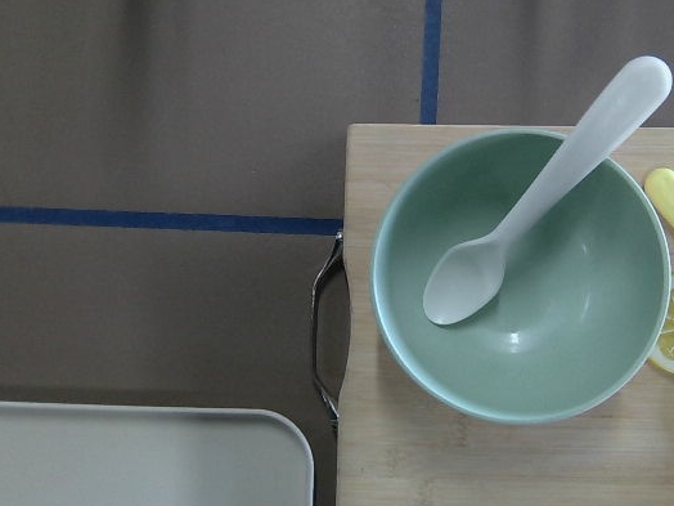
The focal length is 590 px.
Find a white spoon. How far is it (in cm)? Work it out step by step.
Location: (552, 188)
Edges: (428, 318), (668, 67)
Span in pixels = √((668 − 428)² + (318 − 67)²) = 347 px
Physical span ≈ 16.0 cm
Depth = focal length × physical span / span in pixels = 590 × 16.0 / 347 = 27.2 cm
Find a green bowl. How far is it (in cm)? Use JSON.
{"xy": [565, 309], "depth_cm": 31.6}
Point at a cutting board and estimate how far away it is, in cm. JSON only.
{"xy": [499, 491], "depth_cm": 33.9}
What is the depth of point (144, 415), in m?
0.360
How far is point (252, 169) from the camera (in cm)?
36.5
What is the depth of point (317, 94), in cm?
36.6
